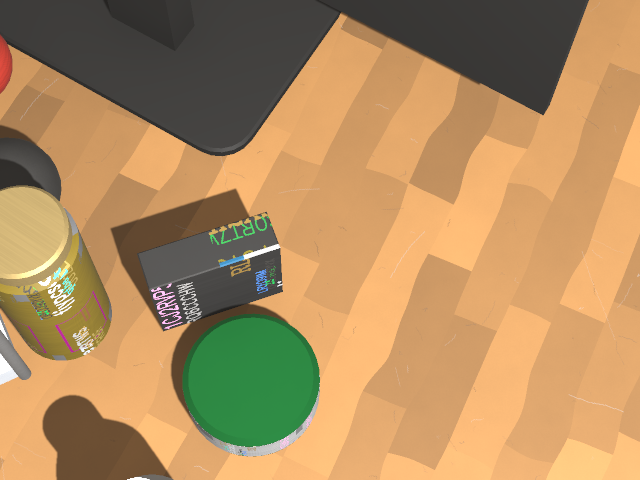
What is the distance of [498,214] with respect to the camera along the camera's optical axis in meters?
0.818

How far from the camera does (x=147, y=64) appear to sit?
0.851 metres

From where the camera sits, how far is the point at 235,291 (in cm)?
76.3

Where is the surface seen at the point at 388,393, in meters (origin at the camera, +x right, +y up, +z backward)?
(0.044, -0.099, -0.769)

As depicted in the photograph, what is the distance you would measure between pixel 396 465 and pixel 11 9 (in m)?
0.427

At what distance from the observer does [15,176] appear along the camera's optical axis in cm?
75.5

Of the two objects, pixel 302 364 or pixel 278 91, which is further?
pixel 278 91

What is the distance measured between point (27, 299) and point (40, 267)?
0.031 meters

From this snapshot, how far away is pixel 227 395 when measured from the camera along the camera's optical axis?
0.731 metres

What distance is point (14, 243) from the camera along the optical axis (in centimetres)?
64.7

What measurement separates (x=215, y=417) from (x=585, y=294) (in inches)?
10.23

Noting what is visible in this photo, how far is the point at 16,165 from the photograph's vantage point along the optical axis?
2.486ft

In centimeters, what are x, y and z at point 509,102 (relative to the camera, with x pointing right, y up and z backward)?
(13.5, 9.8, -85.3)

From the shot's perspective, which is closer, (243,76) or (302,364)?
(302,364)

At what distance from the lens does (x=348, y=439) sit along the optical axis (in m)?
0.757

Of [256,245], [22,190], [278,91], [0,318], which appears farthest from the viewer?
[278,91]

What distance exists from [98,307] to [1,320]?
0.079 meters

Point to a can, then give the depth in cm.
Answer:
(251, 384), 73.4 cm
